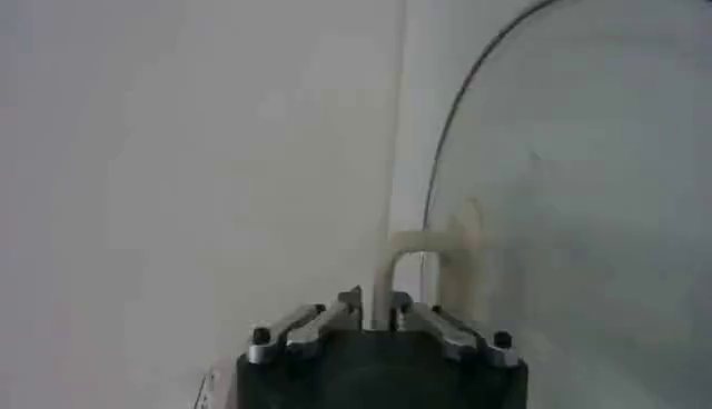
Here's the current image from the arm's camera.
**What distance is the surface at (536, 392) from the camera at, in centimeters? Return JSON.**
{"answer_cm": 19.6}

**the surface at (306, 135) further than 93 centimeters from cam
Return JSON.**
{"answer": false}

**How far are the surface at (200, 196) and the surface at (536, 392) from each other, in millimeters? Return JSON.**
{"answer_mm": 391}

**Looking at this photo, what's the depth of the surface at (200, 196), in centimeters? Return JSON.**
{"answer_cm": 44.2}

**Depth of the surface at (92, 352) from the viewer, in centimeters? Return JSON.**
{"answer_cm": 47.1}

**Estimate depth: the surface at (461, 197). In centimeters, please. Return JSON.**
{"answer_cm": 28.0}

